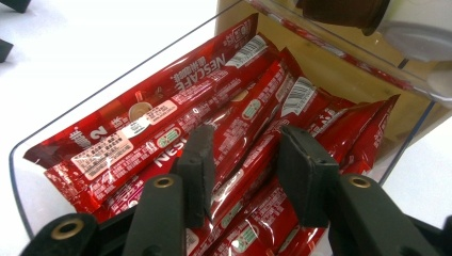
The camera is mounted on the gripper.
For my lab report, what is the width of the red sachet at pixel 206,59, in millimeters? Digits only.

14

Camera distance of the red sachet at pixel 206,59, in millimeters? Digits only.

138

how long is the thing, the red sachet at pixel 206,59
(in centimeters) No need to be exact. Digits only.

14

